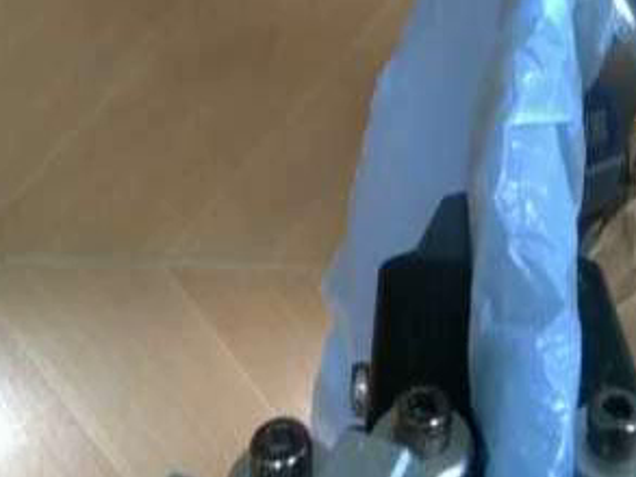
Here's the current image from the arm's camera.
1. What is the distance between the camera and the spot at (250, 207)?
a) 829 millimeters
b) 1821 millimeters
a
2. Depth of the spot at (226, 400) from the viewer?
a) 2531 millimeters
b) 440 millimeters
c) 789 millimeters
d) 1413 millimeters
c
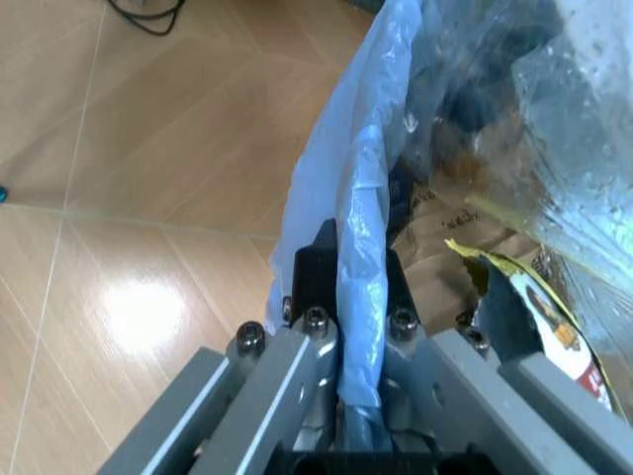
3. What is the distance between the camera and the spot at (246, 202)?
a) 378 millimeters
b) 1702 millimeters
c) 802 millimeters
c
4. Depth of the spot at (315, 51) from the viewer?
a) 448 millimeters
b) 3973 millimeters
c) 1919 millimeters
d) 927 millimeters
d
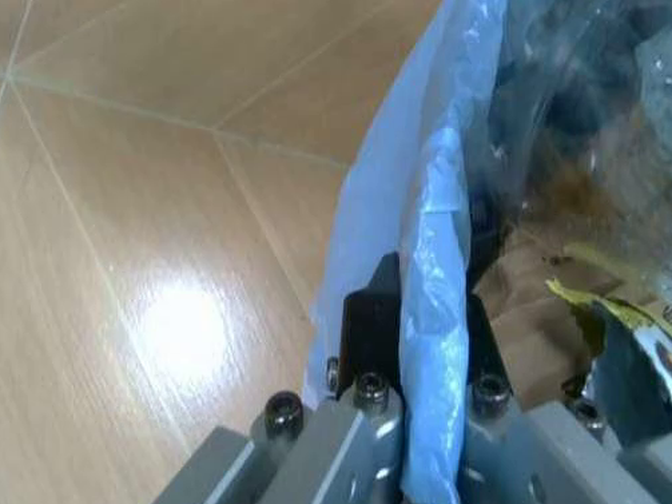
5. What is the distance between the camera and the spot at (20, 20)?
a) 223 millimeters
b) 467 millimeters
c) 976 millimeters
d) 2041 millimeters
b
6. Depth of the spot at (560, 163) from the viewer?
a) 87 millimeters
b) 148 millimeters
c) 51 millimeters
b
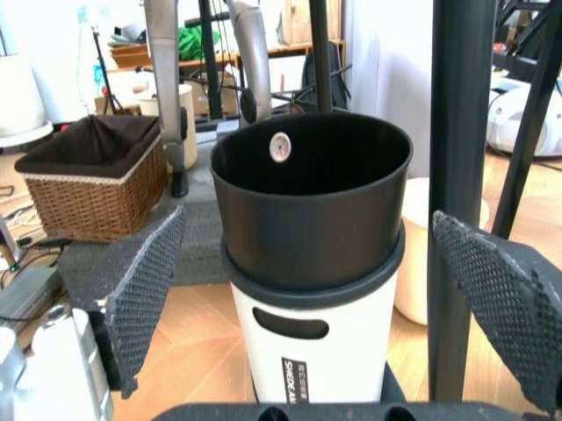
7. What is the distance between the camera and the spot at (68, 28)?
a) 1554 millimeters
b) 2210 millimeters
b
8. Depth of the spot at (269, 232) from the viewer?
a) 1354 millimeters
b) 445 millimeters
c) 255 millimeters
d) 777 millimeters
c
